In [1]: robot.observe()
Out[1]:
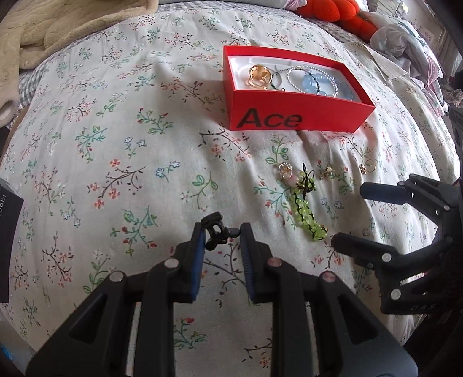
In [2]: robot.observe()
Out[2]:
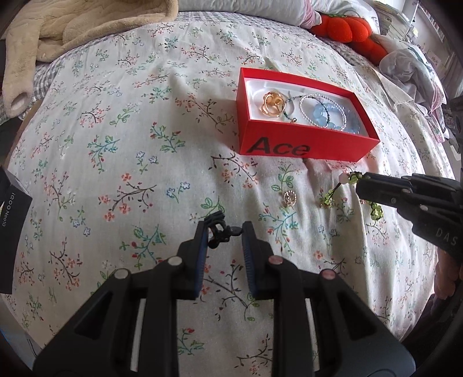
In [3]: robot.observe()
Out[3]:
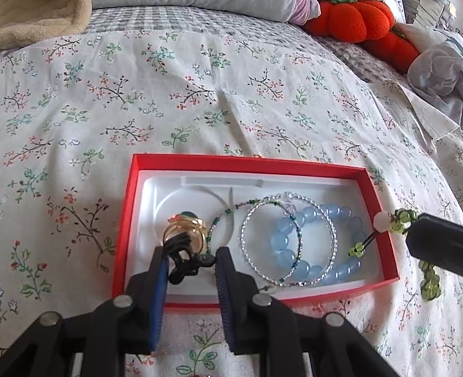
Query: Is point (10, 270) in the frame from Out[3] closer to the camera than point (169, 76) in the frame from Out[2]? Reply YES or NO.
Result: YES
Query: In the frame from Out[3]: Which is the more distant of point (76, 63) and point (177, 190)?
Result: point (76, 63)
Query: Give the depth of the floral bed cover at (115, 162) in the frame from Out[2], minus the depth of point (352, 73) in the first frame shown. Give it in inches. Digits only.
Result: -4.9
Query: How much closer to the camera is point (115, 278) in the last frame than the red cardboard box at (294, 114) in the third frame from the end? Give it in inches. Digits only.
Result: 2.6
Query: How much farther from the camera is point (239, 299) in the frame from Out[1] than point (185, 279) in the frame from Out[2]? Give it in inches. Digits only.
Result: 2.1
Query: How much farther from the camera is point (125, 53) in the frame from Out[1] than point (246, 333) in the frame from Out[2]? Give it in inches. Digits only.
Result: 5.7
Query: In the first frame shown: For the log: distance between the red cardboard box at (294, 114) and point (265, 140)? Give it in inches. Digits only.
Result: 1.7
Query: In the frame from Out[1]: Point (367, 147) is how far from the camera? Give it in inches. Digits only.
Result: 7.8
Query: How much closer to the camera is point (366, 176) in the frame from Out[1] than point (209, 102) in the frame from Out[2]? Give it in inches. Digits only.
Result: 1.8
